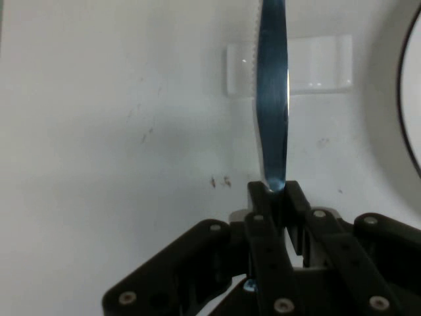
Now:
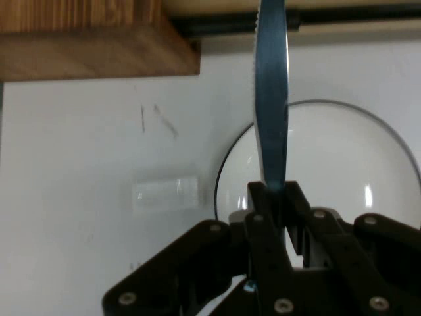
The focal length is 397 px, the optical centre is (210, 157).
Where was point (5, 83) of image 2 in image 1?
out of view
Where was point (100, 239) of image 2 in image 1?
[166, 140]
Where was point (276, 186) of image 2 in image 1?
moved
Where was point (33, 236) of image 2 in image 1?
[57, 128]
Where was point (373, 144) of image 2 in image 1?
out of view
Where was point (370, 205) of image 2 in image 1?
out of view
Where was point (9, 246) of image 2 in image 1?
[20, 141]
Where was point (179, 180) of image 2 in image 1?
[318, 42]
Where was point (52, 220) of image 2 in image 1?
[88, 105]
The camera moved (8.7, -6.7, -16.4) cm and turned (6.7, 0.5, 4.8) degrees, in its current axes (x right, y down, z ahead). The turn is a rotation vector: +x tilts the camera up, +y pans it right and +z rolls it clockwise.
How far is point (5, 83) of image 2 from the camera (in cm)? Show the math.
Same point in image 1: out of view, so can't triangulate
Estimated depth: about 48.0 cm
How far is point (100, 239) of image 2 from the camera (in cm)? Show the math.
Same point in image 1: (166, 140)
Lens distortion: small
Without the rotation = (166, 140) rotated by (-6.7, -0.5, -4.8) degrees = (163, 190)
Disparity in x = 163 - 100 = 63 px
Pixels from centre = 163 - 210 = -47 px
Depth = (focal length * move right - pixels from centre * move ahead) / disparity = (397 * 8.7 - (-47) * (-16.4)) / 63 = (3453.9 - 770.8) / 63 = 2683.1 / 63 = 42.6 cm
